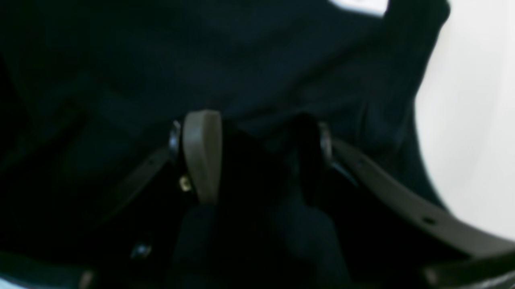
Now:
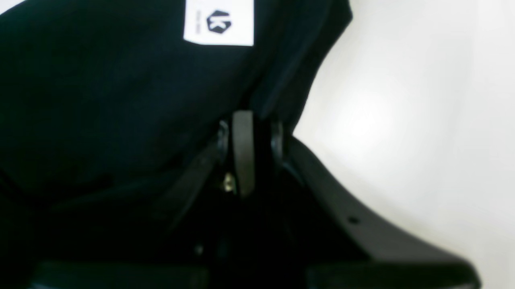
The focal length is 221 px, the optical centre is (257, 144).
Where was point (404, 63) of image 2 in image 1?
[456, 63]
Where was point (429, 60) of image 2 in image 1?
[473, 63]
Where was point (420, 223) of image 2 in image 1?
[454, 187]
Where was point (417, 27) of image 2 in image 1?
[467, 37]
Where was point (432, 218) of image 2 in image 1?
[463, 184]
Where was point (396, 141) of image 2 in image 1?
[445, 122]
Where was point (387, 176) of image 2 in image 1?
[435, 148]
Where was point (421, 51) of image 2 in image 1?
[468, 55]
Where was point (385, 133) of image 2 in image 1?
[437, 115]
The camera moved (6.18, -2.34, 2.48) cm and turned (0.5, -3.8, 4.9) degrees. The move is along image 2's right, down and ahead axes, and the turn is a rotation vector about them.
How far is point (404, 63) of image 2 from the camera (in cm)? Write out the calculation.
In image 1: (456, 63)
Lens distortion: small
Without the rotation = (456, 63) rotated by (-0.5, 3.8, -4.9) degrees = (475, 42)
Parallax in x = 475 - 404 = 71 px
Pixels from centre = 475 - 257 = 218 px
Depth = (focal length × move right - pixels from centre × move ahead) / parallax = (221 × 6.18 - 218 × 2.48) / 71 = (1365.78 - 540.64) / 71 = 825.14 / 71 = 11.6 cm
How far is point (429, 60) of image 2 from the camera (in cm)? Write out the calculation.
In image 1: (473, 63)
Lens distortion: small
Without the rotation = (473, 63) rotated by (-0.5, 3.8, -4.9) degrees = (494, 40)
Parallax in x = 494 - 429 = 65 px
Pixels from centre = 494 - 257 = 237 px
Depth = (focal length × move right - pixels from centre × move ahead) / parallax = (221 × 6.18 - 237 × 2.48) / 65 = (1365.78 - 587.76) / 65 = 778.02 / 65 = 12.0 cm
